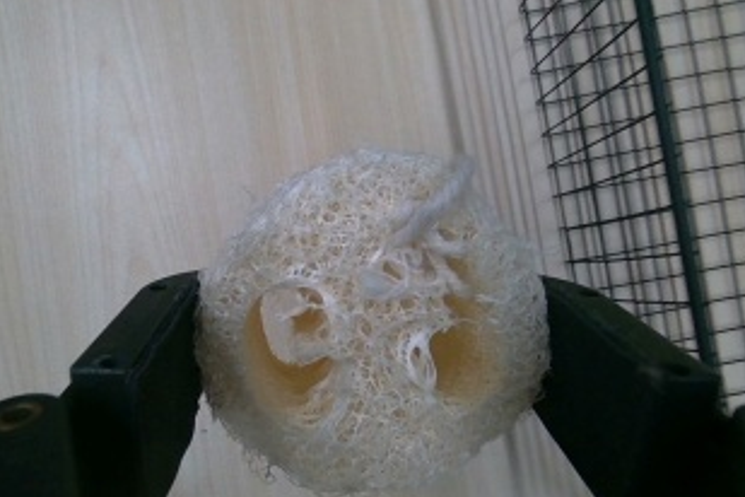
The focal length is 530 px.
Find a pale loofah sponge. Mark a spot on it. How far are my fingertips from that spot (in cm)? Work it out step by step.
Where the fingertips would meet: pixel (353, 307), depth ≈ 11.2 cm
Pale loofah sponge: pixel (372, 343), depth ≈ 8.1 cm
Ahead = object depth - fingertip depth = 8.1 - 11.2 = -3.1 cm
Right of the fingertips ≈ 0.0 cm
Down from the fingertips ≈ 0.3 cm
Total distance = sqrt(ahead^2 + right^2 + down^2) = sqrt((-3.1)^2 + 0.0^2 + 0.3^2) = 3.1 cm
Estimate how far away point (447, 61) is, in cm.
21.6
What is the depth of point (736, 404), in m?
0.212
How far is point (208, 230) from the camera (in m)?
0.216
